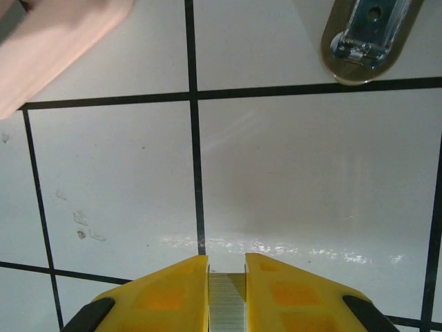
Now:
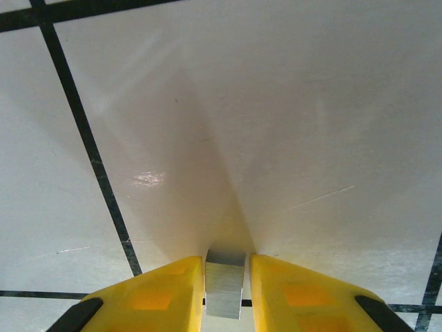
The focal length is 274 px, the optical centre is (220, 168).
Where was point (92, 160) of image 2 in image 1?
[195, 179]
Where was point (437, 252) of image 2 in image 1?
[427, 271]
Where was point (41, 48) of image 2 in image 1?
[186, 111]
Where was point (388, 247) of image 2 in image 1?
[390, 263]
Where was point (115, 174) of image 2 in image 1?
[208, 190]
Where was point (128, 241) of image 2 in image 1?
[203, 241]
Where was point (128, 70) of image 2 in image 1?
[233, 128]
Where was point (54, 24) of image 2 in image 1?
[198, 100]
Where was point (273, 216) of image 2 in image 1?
[309, 230]
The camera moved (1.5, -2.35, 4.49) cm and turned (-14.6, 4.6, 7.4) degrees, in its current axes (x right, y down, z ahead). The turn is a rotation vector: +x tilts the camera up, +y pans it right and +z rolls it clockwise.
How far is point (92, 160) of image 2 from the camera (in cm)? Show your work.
Same point in image 1: (195, 179)
Lens distortion: small
Without the rotation = (195, 179) rotated by (14.6, -4.6, -7.4) degrees = (169, 113)
Disparity in x = 169 - 92 = 77 px
Pixels from centre = 169 - 220 = -51 px
Depth = (focal length * move right - pixels from centre * move ahead) / disparity = (274 * 1.5 - (-51) * 4.49) / 77 = (411 - (-228.99)) / 77 = 639.99 / 77 = 8.3 cm
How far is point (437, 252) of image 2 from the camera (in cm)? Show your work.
Same point in image 1: (427, 271)
Lens distortion: small
Without the rotation = (427, 271) rotated by (14.6, -4.6, -7.4) degrees = (392, 171)
Disparity in y = 171 - 252 = -81 px
Pixels from centre = 171 - 168 = 3 px
Depth = (focal length * move down - pixels from centre * move ahead) / disparity = (274 * (-2.35) - 3 * 4.49) / (-81) = (-643.9 - 13.47) / (-81) = -657.37 / (-81) = 8.1 cm
